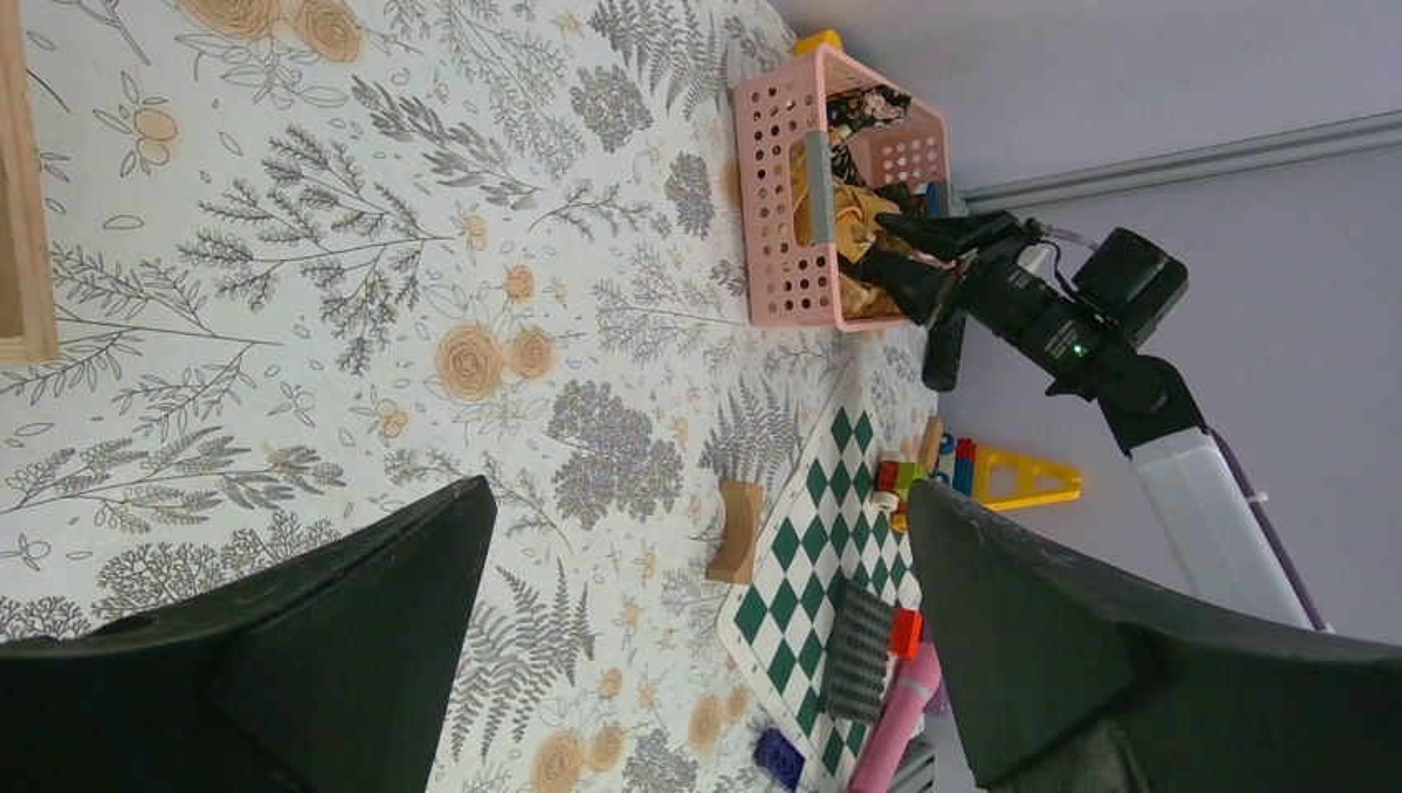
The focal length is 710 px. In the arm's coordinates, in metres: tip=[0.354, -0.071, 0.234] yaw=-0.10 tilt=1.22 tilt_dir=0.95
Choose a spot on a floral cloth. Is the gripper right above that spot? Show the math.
Floral cloth: at (392, 197)
Spot straight below the gripper: (247, 475)
Offset right in the picture ≈ 0.054 m
Offset up in the picture ≈ 0.130 m
Picture right, in the arm's axes = (cos(yaw), sin(yaw)) = (cos(-0.10), sin(-0.10)) = (0.995, -0.100)
Picture up, in the arm's axes = (-sin(yaw), cos(yaw)) = (0.100, 0.995)
Move = offset right * picture right + offset up * picture up = 0.054 * (0.995, -0.100) + 0.130 * (0.100, 0.995) = (0.067, 0.124) m
Goal = tip + move = (0.354, -0.071) + (0.067, 0.124) = (0.421, 0.053) m
Length of the move = sqrt(0.067^2 + 0.124^2) = 0.141 m
Lined up (within 0.02 m)? 0.141 >= 0.02, so no
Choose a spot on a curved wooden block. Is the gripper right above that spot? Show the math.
Curved wooden block: at (743, 494)
Spot straight below the gripper: (247, 475)
Offset right in the picture ≈ 0.335 m
Offset up in the picture ≈ -0.019 m
Picture right, in the arm's axes = (cos(yaw), sin(yaw)) = (cos(-0.10), sin(-0.10)) = (0.995, -0.100)
Picture up, in the arm's axes = (-sin(yaw), cos(yaw)) = (0.100, 0.995)
Move = offset right * picture right + offset up * picture up = 0.335 * (0.995, -0.100) + (-0.019) * (0.100, 0.995) = (0.331, -0.052) m
Goal = tip + move = (0.354, -0.071) + (0.331, -0.052) = (0.685, -0.123) m
Length of the move = sqrt(0.331^2 + (-0.052)^2) = 0.335 m
Lined up (within 0.02 m)? 0.335 >= 0.02, so no
